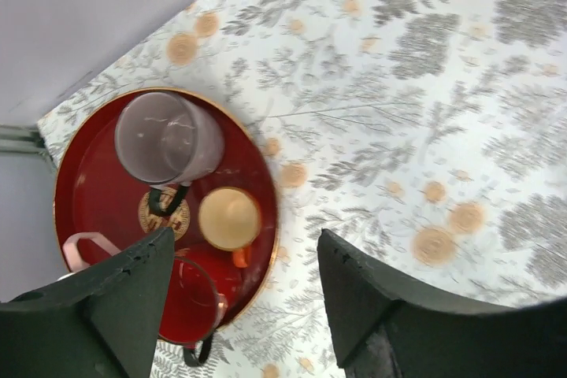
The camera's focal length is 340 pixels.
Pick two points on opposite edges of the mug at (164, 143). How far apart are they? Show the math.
Real size ≈ 9.0 cm
Opposite edges: (134, 175), (199, 108)
Size in pixels = √((199 − 134)² + (175 − 108)²) = 93 px
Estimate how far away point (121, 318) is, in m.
0.089
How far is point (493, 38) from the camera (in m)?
0.315
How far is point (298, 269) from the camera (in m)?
0.382
